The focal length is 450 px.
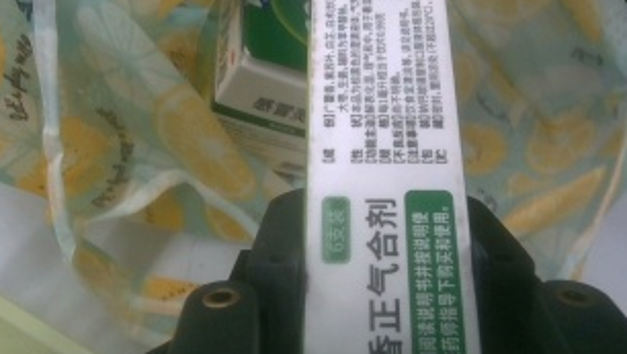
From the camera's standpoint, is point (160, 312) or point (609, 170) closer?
point (609, 170)

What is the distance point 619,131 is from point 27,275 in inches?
11.66

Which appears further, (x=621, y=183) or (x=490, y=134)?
(x=490, y=134)

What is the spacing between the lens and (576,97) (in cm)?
22.1

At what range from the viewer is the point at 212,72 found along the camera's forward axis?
0.216 meters

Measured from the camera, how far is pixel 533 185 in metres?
0.231

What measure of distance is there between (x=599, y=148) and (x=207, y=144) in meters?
0.178

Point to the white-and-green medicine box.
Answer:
[378, 207]

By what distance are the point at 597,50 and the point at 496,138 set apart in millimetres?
75

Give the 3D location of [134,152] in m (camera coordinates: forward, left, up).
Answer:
(0.198, 0.078, 0.011)

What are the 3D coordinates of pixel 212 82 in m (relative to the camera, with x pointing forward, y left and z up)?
(0.214, 0.048, 0.044)

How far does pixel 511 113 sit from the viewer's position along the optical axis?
0.266 metres

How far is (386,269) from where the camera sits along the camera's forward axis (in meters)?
0.066

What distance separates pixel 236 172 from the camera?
0.633 ft

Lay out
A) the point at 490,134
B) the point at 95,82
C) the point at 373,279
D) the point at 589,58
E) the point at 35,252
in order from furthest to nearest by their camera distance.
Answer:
1. the point at 490,134
2. the point at 35,252
3. the point at 589,58
4. the point at 95,82
5. the point at 373,279

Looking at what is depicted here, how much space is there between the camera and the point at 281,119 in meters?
0.214

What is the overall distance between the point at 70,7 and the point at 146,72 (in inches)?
1.43

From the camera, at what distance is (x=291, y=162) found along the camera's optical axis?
0.242 m
